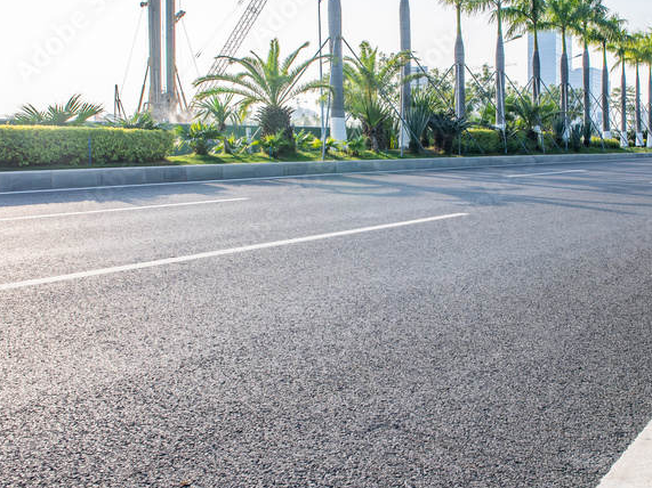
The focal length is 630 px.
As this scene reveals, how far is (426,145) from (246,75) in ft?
27.5

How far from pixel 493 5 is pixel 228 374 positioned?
34.1 meters

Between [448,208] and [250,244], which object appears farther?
[448,208]

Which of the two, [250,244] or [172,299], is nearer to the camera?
[172,299]

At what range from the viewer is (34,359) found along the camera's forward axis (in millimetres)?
3172

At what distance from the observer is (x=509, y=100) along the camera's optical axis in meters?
32.3

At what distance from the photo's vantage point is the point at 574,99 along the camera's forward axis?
43.4m

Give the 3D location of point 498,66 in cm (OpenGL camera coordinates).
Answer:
(886, 912, -3120)

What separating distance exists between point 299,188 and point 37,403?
9512 millimetres

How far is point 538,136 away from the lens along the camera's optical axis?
103 ft

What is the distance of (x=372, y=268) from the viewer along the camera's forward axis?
497cm

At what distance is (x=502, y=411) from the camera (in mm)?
2520

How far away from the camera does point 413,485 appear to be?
6.68ft

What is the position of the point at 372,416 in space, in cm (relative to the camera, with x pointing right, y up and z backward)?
(19, -68, -250)

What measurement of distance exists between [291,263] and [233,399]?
98.4 inches

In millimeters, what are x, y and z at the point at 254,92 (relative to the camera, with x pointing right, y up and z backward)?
(-2507, 5381, -22365)

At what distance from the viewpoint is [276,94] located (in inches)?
876

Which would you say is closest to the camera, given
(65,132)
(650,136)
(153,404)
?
(153,404)

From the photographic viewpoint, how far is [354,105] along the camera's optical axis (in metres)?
24.8

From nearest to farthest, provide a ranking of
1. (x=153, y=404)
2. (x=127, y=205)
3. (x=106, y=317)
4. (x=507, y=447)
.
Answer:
(x=507, y=447)
(x=153, y=404)
(x=106, y=317)
(x=127, y=205)

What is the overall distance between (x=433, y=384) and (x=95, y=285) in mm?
2727

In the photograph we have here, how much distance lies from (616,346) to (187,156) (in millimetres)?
16901
